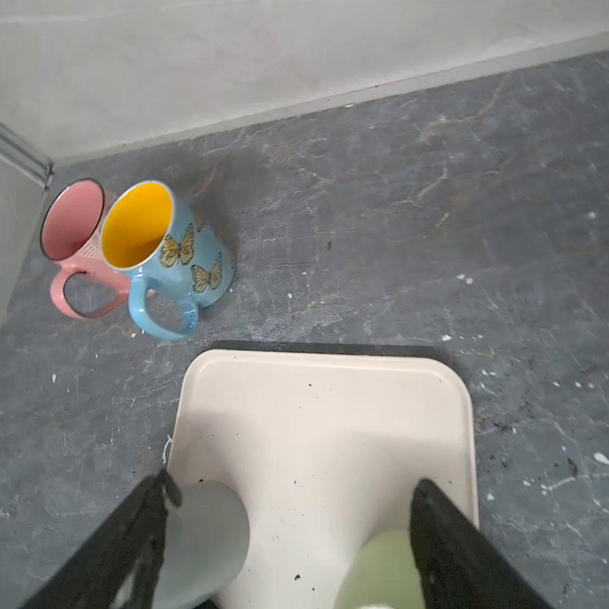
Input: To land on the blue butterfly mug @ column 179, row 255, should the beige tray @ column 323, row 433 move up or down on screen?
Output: up
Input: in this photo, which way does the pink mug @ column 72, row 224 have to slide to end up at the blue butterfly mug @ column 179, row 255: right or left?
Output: right
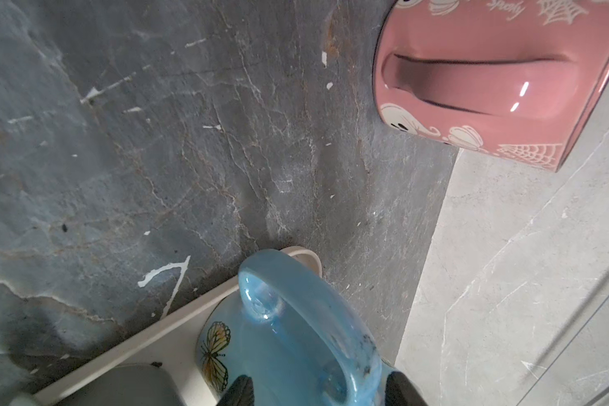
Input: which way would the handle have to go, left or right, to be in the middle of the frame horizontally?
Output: left
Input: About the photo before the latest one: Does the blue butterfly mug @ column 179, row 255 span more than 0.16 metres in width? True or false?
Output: false
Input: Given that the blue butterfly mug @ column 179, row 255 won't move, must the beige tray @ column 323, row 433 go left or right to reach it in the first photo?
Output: left
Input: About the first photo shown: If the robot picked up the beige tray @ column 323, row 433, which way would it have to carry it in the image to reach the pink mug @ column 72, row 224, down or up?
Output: up
